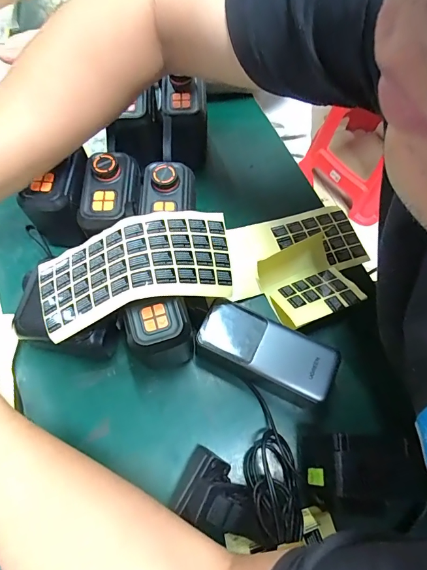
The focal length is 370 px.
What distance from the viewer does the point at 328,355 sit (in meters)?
0.339

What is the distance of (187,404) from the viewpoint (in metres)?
0.371

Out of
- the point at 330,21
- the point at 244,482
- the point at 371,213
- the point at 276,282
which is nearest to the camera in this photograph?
the point at 330,21

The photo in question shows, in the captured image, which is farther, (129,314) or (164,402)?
(164,402)

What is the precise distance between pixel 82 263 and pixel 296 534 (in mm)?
292

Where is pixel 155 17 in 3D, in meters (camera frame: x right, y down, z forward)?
(-0.046, -0.212, 0.292)

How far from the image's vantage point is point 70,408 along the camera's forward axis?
0.365 metres

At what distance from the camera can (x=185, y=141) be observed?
437 millimetres

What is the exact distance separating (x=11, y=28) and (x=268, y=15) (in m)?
0.542

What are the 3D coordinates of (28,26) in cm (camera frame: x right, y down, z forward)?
(-30.1, -41.9, 59.8)

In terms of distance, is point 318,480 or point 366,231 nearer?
point 318,480

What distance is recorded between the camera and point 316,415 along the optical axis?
1.168 ft

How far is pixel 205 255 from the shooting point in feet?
1.111

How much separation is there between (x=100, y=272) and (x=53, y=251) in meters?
0.149

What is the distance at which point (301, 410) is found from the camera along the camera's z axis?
0.361m

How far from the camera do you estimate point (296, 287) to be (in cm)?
41.2

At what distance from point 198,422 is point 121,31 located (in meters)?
0.347

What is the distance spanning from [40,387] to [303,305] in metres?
0.279

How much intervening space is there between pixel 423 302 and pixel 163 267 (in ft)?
0.652

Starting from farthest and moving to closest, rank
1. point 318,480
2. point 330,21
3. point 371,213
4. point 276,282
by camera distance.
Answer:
point 371,213 > point 276,282 > point 318,480 > point 330,21

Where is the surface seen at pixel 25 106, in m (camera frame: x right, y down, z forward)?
(-0.149, -0.141, 0.292)

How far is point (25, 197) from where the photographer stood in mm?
357

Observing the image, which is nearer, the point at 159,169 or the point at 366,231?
the point at 159,169
